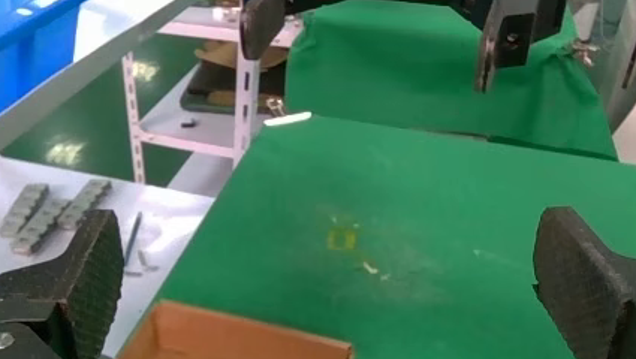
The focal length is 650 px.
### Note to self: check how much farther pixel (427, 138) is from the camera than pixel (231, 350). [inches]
around 15.3 inches

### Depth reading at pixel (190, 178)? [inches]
around 81.2 inches

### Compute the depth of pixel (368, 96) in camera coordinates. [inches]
around 58.0 inches

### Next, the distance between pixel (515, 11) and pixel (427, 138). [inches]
around 27.0 inches

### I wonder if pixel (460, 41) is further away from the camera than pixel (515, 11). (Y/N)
Y

